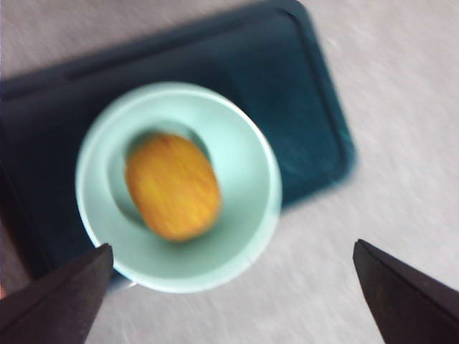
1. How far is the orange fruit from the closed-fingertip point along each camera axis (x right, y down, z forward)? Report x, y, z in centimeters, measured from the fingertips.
[-4.3, -2.5, 8.8]
